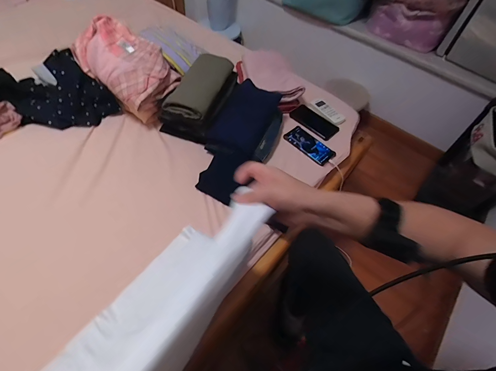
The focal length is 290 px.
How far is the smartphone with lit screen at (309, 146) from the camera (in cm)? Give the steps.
Edges: (288, 131), (329, 161)
Real span ~ 16.3 cm
Apparent span = sqrt((329 - 288)**2 + (161 - 131)**2) = 51 px
Distance = focal length * real span / apparent span = 290 * 16.3 / 51 = 92.7 cm
